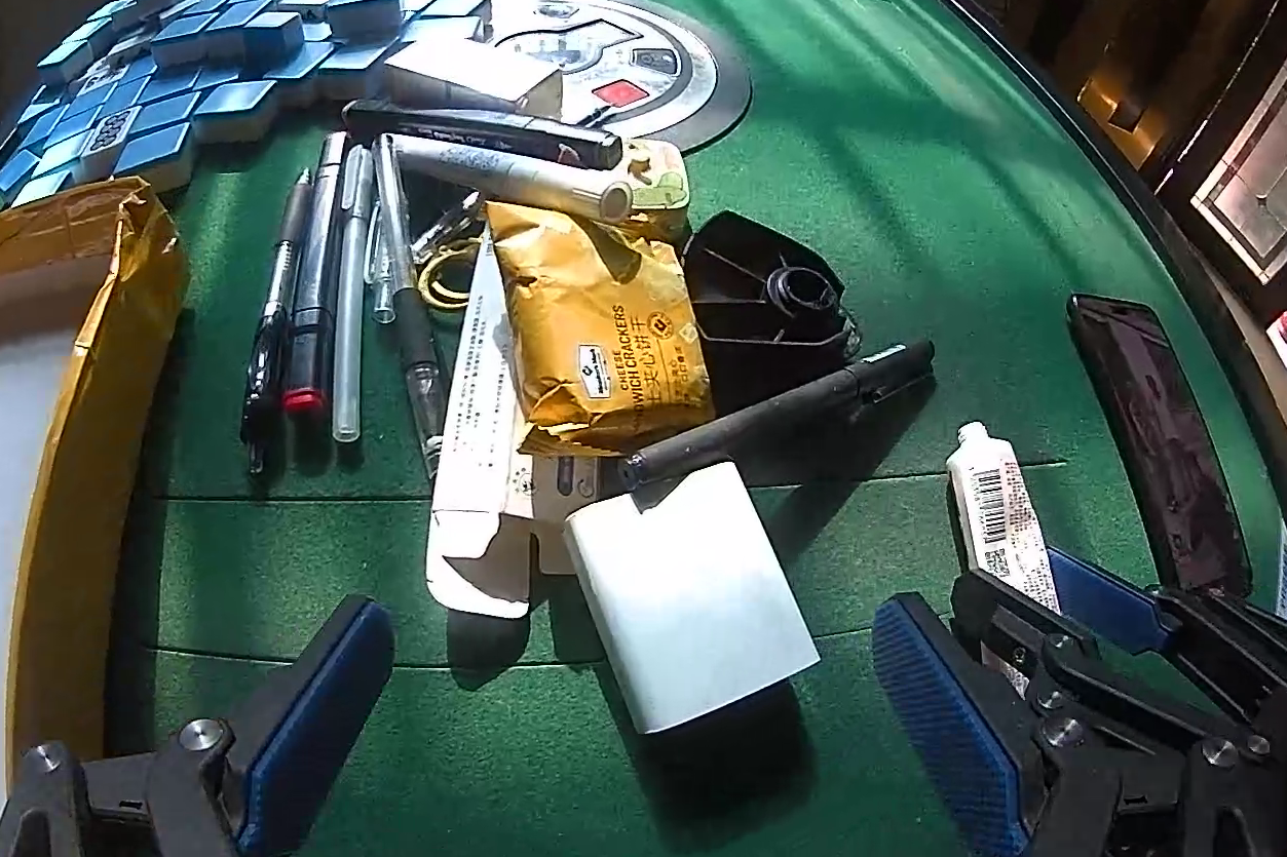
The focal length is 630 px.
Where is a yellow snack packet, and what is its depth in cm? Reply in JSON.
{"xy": [607, 344], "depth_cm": 17.2}
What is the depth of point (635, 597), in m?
0.15
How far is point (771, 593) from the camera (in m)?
0.15
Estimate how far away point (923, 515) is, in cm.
20.2
